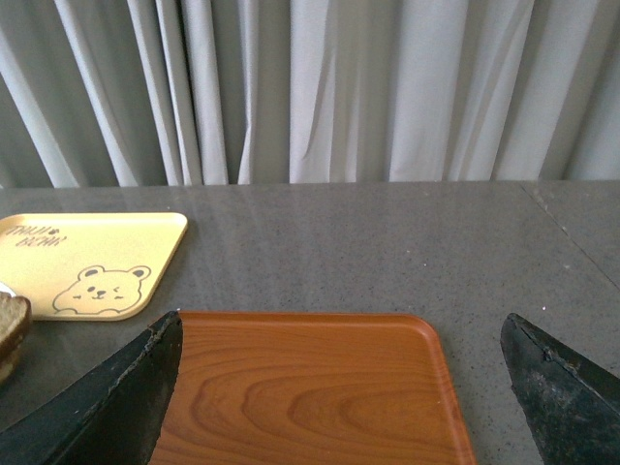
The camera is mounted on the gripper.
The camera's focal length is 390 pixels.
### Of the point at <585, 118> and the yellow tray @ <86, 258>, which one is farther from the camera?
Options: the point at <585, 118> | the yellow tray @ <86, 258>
the point at <585, 118>

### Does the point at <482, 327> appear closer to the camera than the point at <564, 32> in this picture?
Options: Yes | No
Yes

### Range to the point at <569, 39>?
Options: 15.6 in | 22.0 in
22.0 in

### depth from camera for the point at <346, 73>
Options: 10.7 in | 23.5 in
23.5 in

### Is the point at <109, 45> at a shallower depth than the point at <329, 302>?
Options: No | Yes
No

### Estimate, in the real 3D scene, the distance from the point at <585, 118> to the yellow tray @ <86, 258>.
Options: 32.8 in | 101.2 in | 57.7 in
32.8 in

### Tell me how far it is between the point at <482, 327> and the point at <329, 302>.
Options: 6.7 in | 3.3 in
6.7 in

